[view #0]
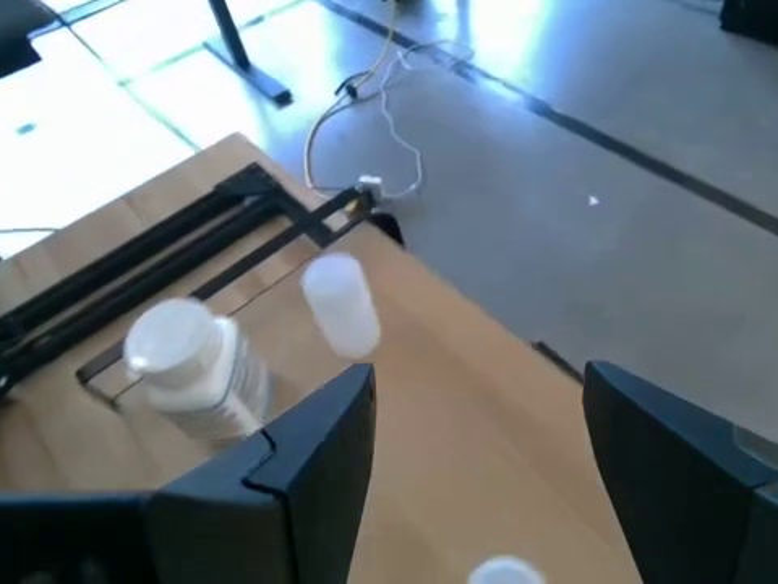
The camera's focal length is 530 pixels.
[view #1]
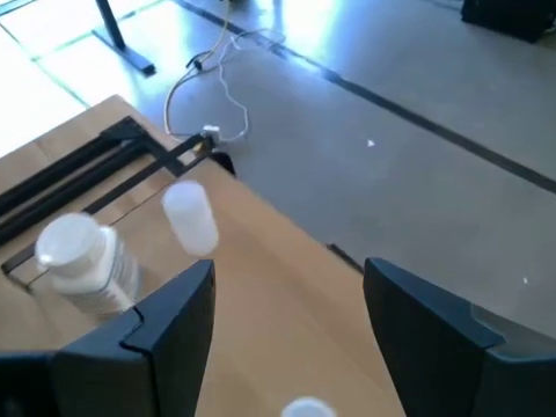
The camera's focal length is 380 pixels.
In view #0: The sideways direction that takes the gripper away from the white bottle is right.
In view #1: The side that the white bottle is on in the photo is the left.
